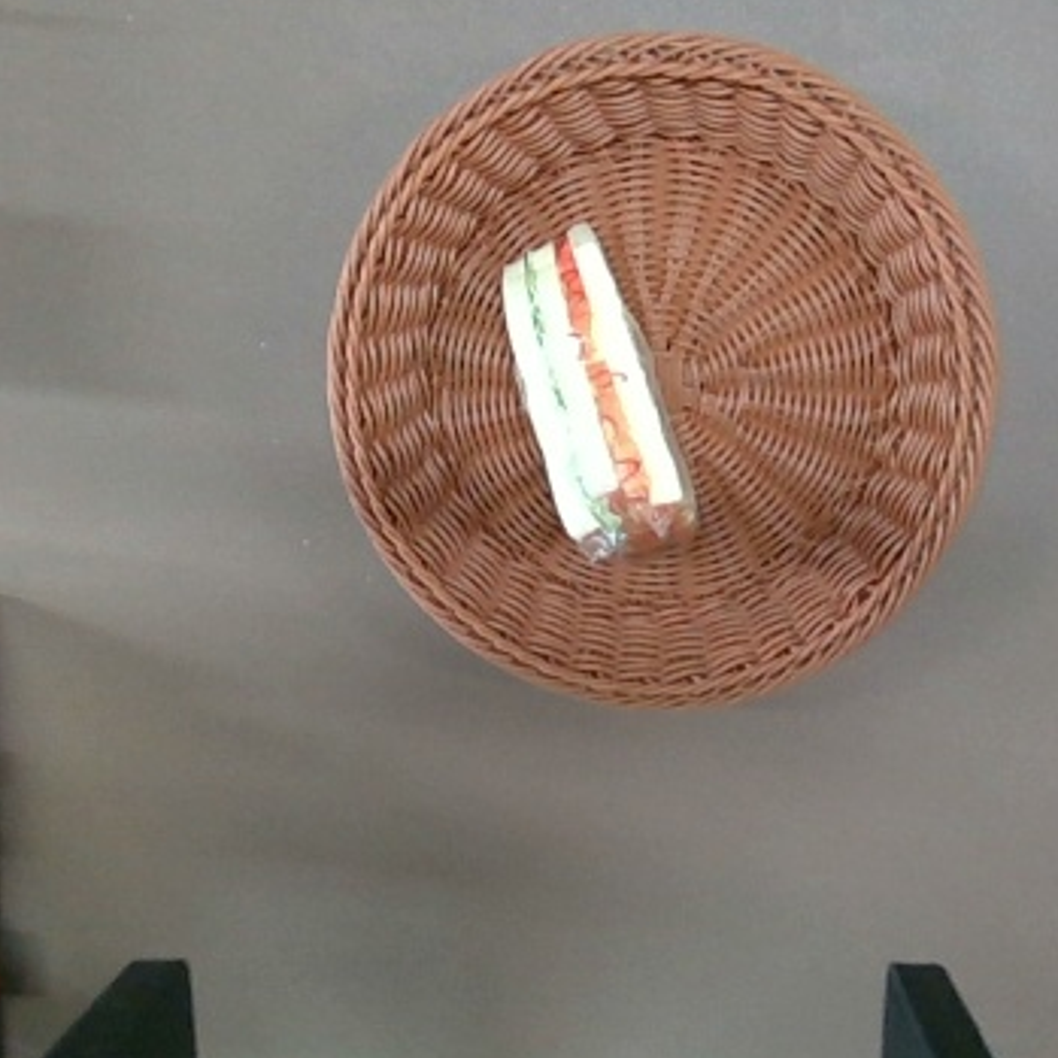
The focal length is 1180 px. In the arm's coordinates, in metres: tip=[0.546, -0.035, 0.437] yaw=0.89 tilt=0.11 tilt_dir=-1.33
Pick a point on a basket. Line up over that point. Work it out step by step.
Basket: pixel (874, 195)
Going straight down, the gripper lands at: (651, 540)
Offset right in the image: about 0.092 m
Offset up in the image: about 0.134 m
Image right, in the arm's axes = (cos(yaw), sin(yaw)) = (cos(0.89), sin(0.89)) = (0.629, 0.777)
Image up, in the arm's axes = (-sin(yaw), cos(yaw)) = (-0.777, 0.629)
Move = offset right * image right + offset up * image up = 0.092 * (0.629, 0.777) + 0.134 * (-0.777, 0.629) = (-0.046, 0.156) m
Target = tip + move = (0.546, -0.035) + (-0.046, 0.156) = (0.500, 0.121) m
Distance to move = sqrt((-0.046)^2 + 0.156^2) = 0.163 m
Already lined up (within 0.02 m)? 0.163 >= 0.02, so no
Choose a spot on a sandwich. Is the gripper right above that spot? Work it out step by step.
Sandwich: pixel (595, 392)
Going straight down, the gripper lands at: (651, 540)
Offset right in the image: about -0.023 m
Offset up in the image: about 0.056 m
Image right, in the arm's axes = (cos(yaw), sin(yaw)) = (cos(0.89), sin(0.89)) = (0.629, 0.777)
Image up, in the arm's axes = (-sin(yaw), cos(yaw)) = (-0.777, 0.629)
Move = offset right * image right + offset up * image up = -0.023 * (0.629, 0.777) + 0.056 * (-0.777, 0.629) = (-0.058, 0.017) m
Target = tip + move = (0.546, -0.035) + (-0.058, 0.017) = (0.488, -0.018) m
Distance to move = sqrt((-0.058)^2 + 0.017^2) = 0.060 m
Lined up (within 0.02 m)? 0.060 >= 0.02, so no
